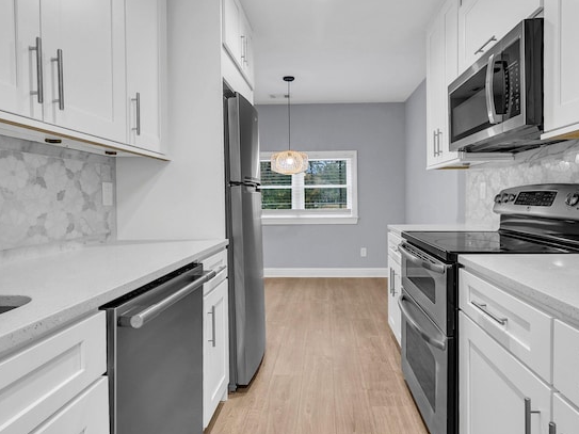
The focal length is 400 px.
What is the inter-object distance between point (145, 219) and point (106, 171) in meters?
0.32

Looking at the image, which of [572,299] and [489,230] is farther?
[489,230]

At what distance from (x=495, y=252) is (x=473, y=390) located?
493 mm

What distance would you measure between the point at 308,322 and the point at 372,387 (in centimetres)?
132

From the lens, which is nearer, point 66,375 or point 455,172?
point 66,375

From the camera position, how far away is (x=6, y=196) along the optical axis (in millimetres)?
1465

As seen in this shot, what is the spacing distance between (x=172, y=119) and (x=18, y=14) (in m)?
1.09

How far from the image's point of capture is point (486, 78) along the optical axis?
5.41 feet

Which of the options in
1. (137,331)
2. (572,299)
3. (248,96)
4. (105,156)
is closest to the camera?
(572,299)

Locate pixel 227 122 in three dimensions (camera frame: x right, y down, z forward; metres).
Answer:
(-0.34, -0.53, 2.22)

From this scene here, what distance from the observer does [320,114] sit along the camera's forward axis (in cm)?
558

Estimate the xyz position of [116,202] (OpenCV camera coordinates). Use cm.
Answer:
(-94, -8, 222)

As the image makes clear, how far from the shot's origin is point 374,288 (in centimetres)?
493

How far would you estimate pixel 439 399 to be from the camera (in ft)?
5.12

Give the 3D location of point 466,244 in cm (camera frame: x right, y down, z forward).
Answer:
(76, 12, 168)

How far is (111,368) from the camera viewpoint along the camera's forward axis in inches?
39.7

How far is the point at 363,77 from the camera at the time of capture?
4374mm

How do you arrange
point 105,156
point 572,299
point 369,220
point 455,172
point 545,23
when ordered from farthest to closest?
point 369,220
point 455,172
point 105,156
point 545,23
point 572,299

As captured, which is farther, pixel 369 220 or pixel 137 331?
pixel 369 220

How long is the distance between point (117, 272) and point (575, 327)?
120 centimetres

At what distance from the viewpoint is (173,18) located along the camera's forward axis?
2.18 metres

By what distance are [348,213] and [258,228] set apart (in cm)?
328

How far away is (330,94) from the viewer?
507 centimetres
